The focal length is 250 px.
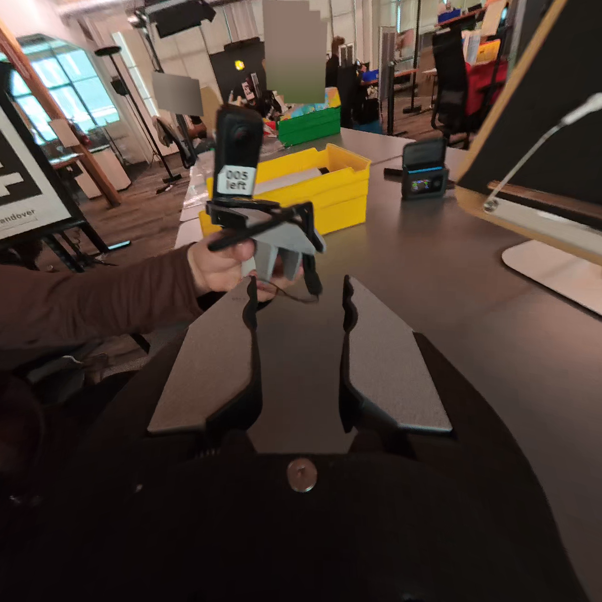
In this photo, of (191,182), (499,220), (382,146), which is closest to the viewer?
(499,220)

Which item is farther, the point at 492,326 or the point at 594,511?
the point at 492,326

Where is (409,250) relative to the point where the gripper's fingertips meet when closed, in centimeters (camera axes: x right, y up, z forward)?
(16.0, 6.0, 22.1)

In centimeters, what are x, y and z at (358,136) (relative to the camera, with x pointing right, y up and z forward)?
(23.1, 66.0, 101.3)

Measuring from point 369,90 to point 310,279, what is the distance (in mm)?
5203

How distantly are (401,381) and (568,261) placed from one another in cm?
35.8

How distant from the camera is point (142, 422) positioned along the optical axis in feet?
0.205

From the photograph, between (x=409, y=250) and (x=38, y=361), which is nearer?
(x=409, y=250)

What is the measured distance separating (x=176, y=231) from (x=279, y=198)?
283.0 centimetres

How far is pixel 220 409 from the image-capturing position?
0.214 feet

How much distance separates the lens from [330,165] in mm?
572

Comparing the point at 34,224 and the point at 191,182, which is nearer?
the point at 34,224

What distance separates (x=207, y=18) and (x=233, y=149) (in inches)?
63.83

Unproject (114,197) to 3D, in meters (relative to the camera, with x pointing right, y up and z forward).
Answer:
(-3.111, 1.735, 4.215)

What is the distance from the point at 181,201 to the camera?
364.7cm

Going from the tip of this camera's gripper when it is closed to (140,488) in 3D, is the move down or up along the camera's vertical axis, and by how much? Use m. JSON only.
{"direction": "down", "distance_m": 0.052}

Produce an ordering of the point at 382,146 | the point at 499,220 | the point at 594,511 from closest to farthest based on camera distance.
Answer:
1. the point at 594,511
2. the point at 499,220
3. the point at 382,146

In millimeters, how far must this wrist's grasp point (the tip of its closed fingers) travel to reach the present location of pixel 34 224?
796

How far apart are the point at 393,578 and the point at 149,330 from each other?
397mm

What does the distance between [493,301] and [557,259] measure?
107mm

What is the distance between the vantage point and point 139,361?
55.85 inches

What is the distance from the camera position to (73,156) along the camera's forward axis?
7.200ft

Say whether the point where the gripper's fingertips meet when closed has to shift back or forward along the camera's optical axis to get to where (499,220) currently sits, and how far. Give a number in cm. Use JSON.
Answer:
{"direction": "forward", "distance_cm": 9.6}

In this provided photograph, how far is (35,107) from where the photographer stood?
148.65 inches

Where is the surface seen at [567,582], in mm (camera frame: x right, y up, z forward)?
(43, -45, 41)

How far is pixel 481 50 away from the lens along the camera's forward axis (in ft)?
7.512

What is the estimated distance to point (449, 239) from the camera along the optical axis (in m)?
0.375
